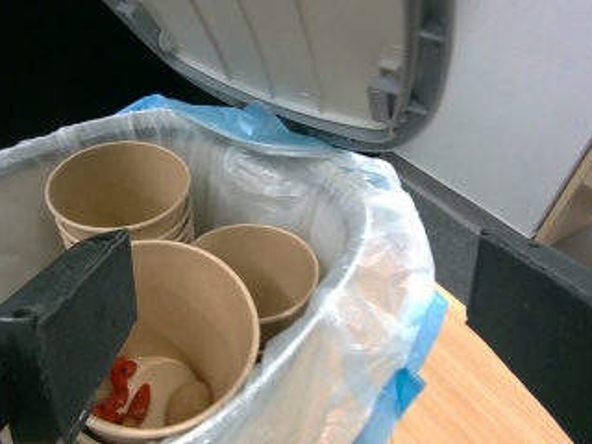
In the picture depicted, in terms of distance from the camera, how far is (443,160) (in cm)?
165.6

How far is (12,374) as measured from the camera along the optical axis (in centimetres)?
5.8

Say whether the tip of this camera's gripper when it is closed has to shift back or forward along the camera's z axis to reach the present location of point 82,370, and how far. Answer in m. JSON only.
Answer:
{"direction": "back", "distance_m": 0.043}

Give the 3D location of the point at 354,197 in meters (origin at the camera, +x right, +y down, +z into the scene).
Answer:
(0.030, -0.013, 0.210)

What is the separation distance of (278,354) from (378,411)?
47mm

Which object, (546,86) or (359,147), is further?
(546,86)

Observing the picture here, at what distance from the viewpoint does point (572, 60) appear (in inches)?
47.73

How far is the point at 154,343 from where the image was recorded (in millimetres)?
197

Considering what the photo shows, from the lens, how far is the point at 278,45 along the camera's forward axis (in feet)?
0.617

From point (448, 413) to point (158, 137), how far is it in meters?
0.346

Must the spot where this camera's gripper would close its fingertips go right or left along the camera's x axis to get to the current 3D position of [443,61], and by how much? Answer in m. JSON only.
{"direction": "right", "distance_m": 0.046}

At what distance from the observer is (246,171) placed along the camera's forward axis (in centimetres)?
24.8

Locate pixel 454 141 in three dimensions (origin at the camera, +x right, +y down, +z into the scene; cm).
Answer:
(60.5, -31.0, 159.0)

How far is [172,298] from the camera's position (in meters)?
0.181

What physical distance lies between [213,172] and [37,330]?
0.712 feet

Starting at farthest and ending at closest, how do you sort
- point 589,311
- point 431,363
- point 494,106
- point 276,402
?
1. point 494,106
2. point 431,363
3. point 276,402
4. point 589,311

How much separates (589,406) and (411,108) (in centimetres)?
12.1

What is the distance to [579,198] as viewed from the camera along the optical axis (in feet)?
4.700

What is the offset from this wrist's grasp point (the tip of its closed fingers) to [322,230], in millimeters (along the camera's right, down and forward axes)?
(14, -2, 119)

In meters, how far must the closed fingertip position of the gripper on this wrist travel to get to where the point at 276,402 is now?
0.056

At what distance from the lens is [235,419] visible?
117 millimetres

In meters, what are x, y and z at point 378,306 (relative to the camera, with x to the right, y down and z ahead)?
(0.033, 0.034, 0.165)

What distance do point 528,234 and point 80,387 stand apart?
165.8cm

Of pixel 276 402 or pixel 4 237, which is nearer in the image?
pixel 276 402

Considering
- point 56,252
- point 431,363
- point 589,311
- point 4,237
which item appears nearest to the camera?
point 589,311

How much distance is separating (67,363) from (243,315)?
94 mm

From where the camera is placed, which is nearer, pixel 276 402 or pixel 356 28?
pixel 276 402
